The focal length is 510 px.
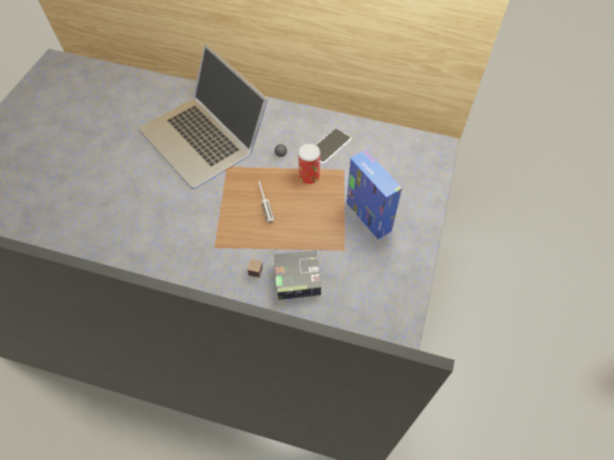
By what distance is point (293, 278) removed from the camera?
4.517 ft

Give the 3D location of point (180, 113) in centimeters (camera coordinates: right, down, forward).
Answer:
(-42.9, -39.7, 176.2)

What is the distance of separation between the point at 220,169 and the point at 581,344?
65.04 inches

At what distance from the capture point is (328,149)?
167.7 cm

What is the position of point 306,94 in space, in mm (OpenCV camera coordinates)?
(-1, -492, 1852)

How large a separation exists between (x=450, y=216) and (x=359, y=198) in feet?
3.694

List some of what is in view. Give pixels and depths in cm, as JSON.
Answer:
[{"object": "laptop", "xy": [209, 124], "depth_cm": 173.5}, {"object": "box", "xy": [372, 194], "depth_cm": 137.7}, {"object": "can", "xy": [309, 163], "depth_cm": 151.9}]

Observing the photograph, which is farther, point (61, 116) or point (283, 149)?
point (61, 116)

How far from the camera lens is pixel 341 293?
140.7 centimetres

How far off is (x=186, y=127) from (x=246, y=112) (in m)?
0.236

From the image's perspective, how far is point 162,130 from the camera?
1.722 m

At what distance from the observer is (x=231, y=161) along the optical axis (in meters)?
1.648

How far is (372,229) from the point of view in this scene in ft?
4.899

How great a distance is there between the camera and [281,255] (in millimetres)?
1415

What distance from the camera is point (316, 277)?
1377 millimetres

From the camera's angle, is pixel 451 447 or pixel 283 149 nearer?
pixel 283 149

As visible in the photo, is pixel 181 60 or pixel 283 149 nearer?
pixel 283 149

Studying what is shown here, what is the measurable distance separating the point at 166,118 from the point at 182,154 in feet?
0.583
